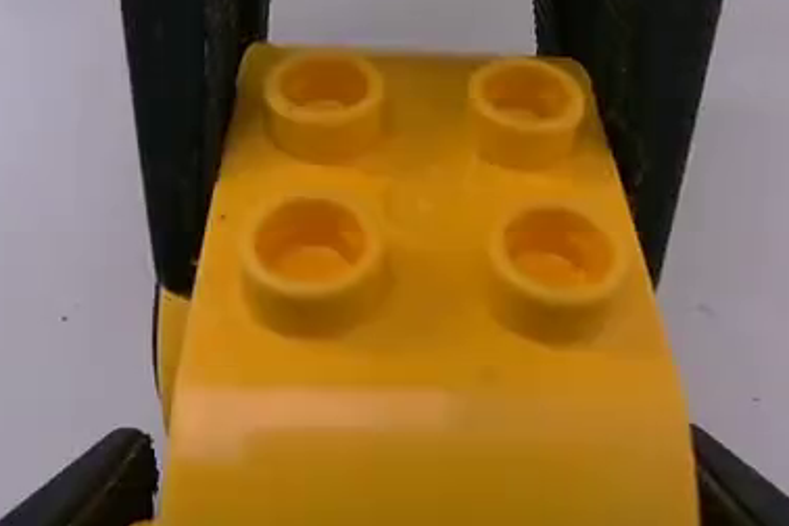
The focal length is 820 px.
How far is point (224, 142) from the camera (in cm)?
7.1
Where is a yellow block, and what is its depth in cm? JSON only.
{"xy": [431, 458], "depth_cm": 5.4}
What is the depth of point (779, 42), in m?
0.192
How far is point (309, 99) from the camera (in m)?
0.075
